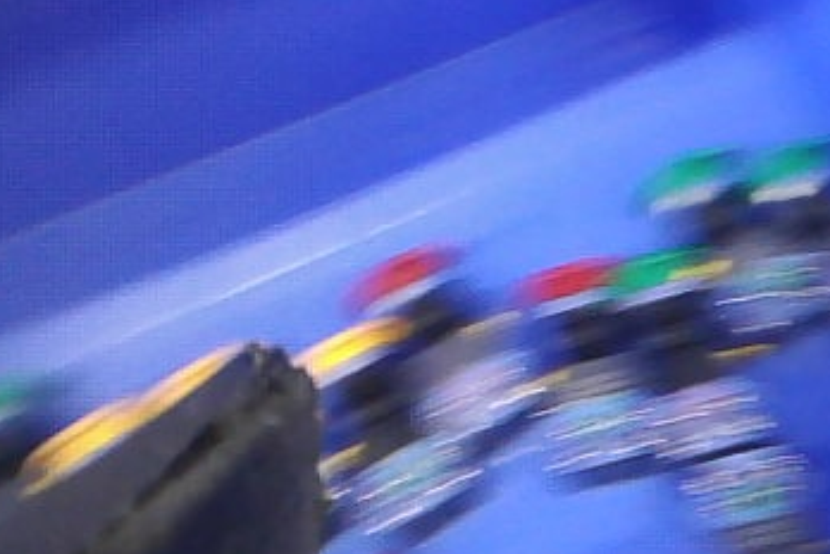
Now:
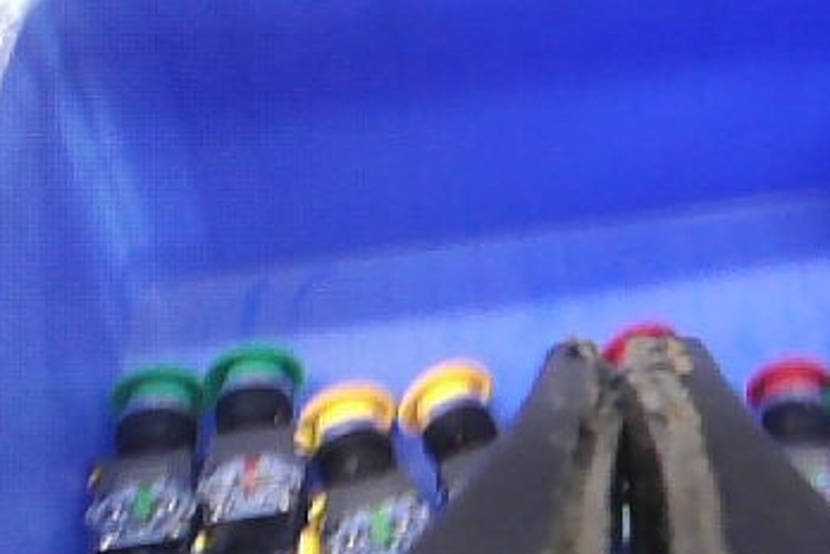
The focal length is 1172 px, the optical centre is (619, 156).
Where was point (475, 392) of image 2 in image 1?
hidden
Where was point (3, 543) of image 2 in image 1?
out of view
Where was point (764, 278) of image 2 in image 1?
[536, 136]
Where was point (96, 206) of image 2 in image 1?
out of view
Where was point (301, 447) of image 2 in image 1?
hidden
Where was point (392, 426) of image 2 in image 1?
hidden
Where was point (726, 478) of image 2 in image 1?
on the gripper
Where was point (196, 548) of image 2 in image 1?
out of view
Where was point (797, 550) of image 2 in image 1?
on the gripper
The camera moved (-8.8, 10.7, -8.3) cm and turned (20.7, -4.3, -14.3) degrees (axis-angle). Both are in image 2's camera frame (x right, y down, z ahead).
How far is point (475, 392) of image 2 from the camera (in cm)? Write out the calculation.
Match in image 1: hidden, so can't triangulate
Depth by eye ≈ 46.7 cm
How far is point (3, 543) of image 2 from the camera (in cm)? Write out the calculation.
Match in image 1: out of view, so can't triangulate
Depth by eye ≈ 34.9 cm
